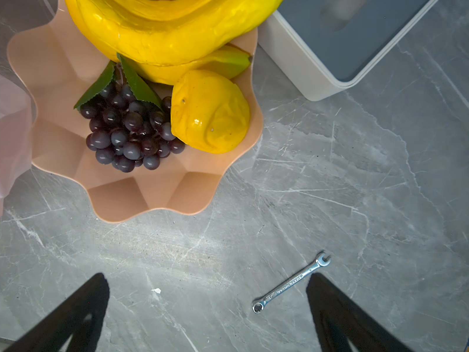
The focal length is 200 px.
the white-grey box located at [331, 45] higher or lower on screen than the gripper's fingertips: Higher
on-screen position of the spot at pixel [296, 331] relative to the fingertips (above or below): Below
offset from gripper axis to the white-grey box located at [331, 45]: Right: 122 mm; up: 106 mm
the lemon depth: 170 mm
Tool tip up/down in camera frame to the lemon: Up
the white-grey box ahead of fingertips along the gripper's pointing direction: 174 mm
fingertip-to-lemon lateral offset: Left: 3 mm
